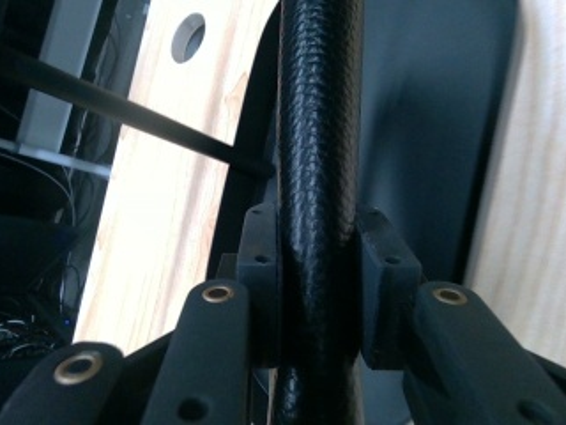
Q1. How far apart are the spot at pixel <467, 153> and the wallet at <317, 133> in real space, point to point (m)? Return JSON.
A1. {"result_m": 0.140}

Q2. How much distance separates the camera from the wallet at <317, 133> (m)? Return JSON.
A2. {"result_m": 0.091}

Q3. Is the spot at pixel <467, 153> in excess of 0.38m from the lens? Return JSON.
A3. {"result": false}

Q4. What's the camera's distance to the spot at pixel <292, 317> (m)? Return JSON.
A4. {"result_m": 0.088}

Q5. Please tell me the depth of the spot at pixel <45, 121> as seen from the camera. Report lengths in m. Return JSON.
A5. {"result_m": 1.350}

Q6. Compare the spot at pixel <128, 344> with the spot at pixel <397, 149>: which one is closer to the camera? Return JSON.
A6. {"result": "spot at pixel <397, 149>"}

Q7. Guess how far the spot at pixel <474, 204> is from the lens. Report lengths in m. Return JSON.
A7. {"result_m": 0.195}

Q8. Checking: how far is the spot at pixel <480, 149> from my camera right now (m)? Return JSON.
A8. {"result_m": 0.197}

